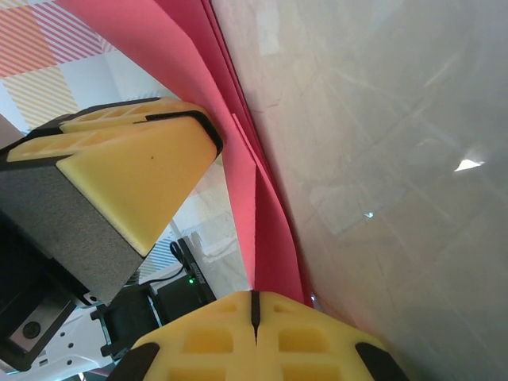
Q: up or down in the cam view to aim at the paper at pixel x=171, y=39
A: up
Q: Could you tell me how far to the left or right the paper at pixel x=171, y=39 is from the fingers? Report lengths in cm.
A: 2.3 centimeters to the left
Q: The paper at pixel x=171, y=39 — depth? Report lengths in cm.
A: about 8.3 centimeters
